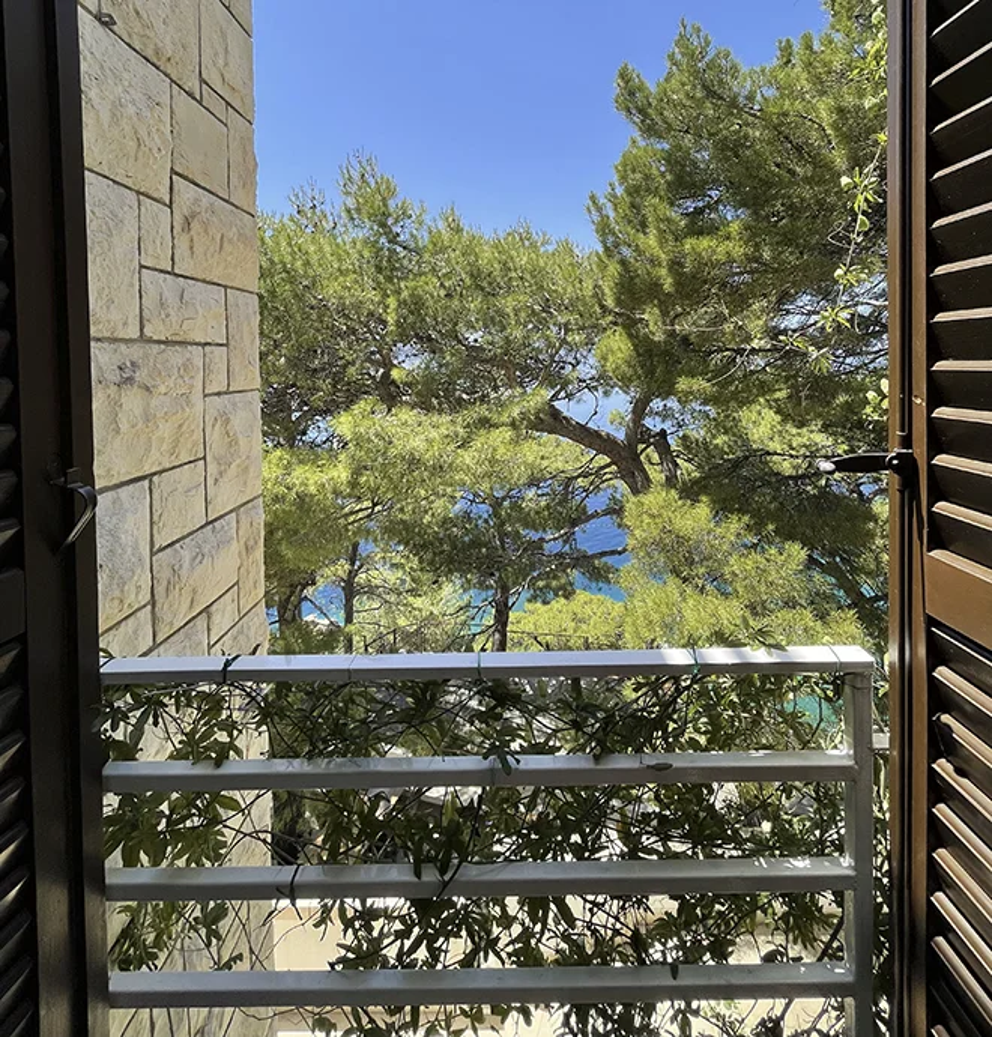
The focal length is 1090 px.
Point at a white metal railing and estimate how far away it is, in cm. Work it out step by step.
Location: (517, 876)
Edges: (108, 870), (872, 840)
Span in the image = sqrt((872 - 108)^2 + (870 - 840)^2) = 765 px
Actual span ≈ 117.8 cm
Depth = focal length * actual span / span in the image = 1090 * 117.8 / 765 = 167.8 cm
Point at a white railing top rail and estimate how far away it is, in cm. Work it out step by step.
Location: (486, 663)
Edges: (101, 669), (871, 657)
Span in the image = sqrt((871 - 101)^2 + (669 - 657)^2) = 770 px
Actual span ≈ 119.7 cm
Depth = focal length * actual span / span in the image = 1090 * 119.7 / 770 = 169.4 cm
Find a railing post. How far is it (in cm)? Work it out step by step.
Location: (861, 851)
Edges: (858, 674), (861, 1034)
Span in the image = sqrt((861 - 858)^2 + (1034 - 674)^2) = 360 px
Actual span ≈ 55.8 cm
Depth = focal length * actual span / span in the image = 1090 * 55.8 / 360 = 168.9 cm
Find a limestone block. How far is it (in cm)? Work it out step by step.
Location: (124, 113)
Edges: (93, 18), (154, 197)
Span in the image = sqrt((154 - 93)^2 + (197 - 18)^2) = 189 px
Actual span ≈ 33.6 cm
Depth = focal length * actual span / span in the image = 1090 * 33.6 / 189 = 193.8 cm
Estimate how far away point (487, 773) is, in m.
1.667
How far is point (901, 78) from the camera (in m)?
1.513
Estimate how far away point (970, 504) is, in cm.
141.1
